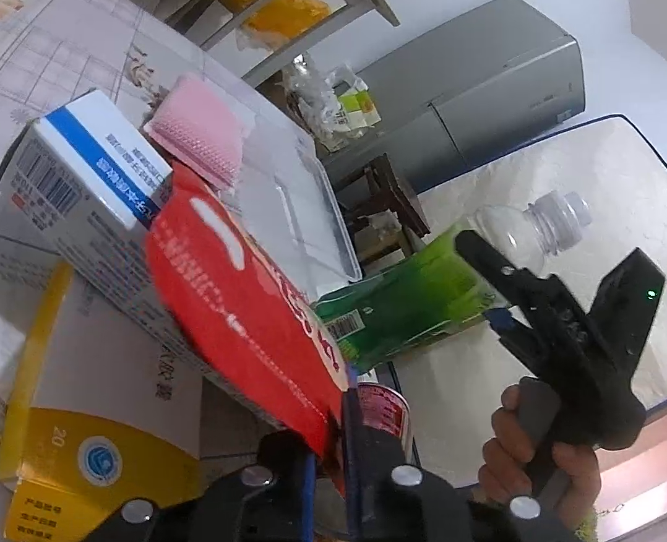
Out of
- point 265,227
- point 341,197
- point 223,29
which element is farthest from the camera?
point 341,197

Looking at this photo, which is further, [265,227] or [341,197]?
[341,197]

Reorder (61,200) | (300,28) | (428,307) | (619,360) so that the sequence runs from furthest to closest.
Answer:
(300,28) → (428,307) → (619,360) → (61,200)

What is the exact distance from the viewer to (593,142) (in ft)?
5.338

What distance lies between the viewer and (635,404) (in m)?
0.155

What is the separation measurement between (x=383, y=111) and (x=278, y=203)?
1627mm

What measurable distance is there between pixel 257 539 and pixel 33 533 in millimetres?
75

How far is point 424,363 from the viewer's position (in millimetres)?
1619

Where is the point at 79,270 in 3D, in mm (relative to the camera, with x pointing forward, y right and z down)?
(116, -91, -3)

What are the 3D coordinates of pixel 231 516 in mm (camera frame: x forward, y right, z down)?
(63, -20, 48)

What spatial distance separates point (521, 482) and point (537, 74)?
196.3cm

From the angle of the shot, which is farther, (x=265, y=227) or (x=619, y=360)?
(x=265, y=227)

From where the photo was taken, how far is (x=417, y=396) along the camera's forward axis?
158.6cm

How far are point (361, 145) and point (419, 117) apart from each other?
1.025ft

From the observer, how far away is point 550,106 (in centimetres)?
169.6

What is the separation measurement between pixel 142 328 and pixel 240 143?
0.216m

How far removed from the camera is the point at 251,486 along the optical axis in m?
0.073

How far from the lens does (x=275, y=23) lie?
4.413 ft

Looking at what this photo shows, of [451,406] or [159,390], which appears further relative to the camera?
[451,406]

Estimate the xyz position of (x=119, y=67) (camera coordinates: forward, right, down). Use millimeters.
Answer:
(247, -173, -175)

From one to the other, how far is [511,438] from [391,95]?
1901 millimetres

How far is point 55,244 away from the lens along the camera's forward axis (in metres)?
0.108

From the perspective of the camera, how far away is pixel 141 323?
134 millimetres
